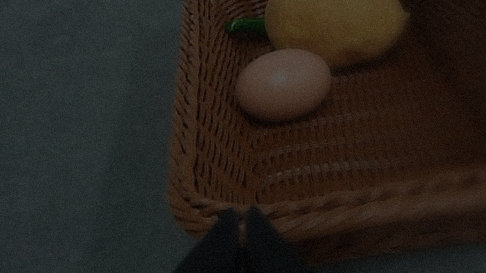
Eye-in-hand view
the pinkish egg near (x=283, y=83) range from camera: 308 millimeters
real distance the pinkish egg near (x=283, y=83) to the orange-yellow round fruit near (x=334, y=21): 57 millimeters
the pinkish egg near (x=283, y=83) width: 58 millimeters
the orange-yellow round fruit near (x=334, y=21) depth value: 331 millimeters
